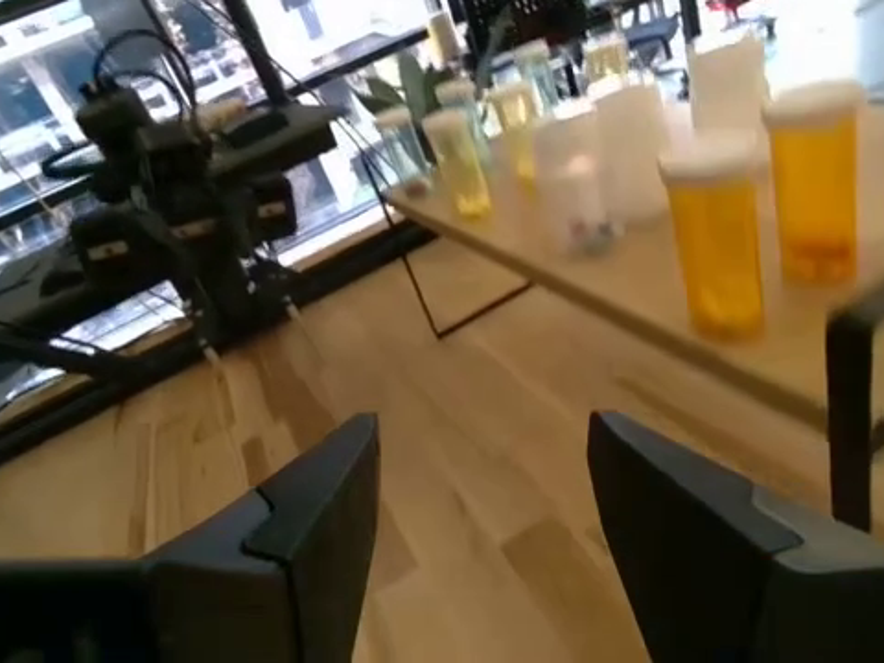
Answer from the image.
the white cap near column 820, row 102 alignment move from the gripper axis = right 10.5 centimeters and up 5.8 centimeters
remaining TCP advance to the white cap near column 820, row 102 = 9.7 centimeters
